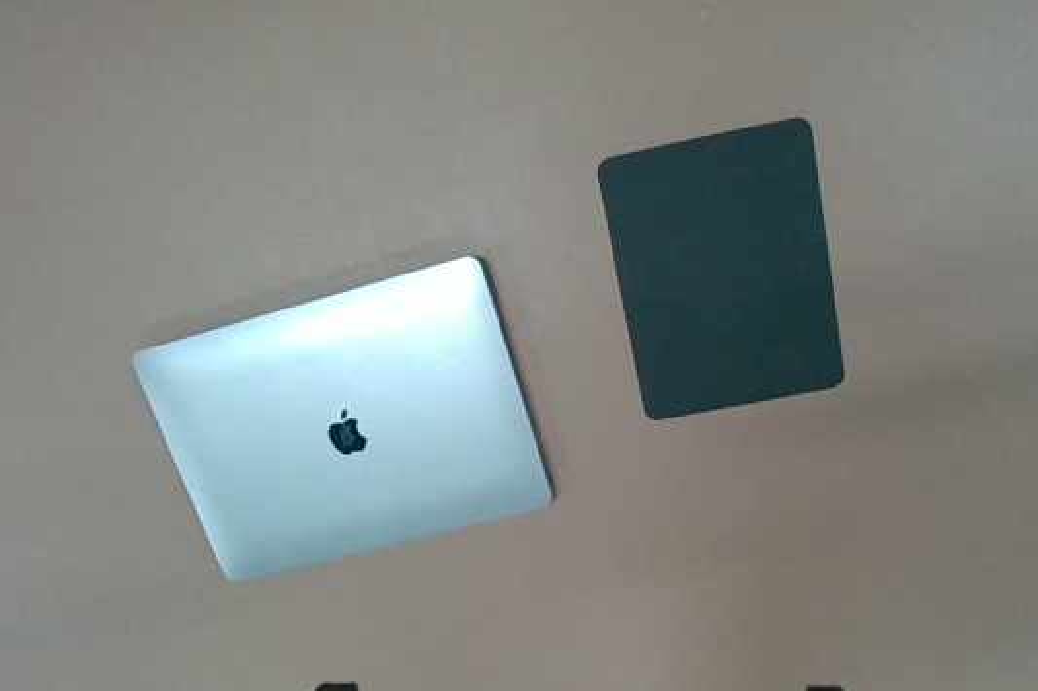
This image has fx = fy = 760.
the silver laptop tip-to-tip length: 306 mm
the silver laptop - width: 210 mm
the silver laptop range from camera: 627 mm
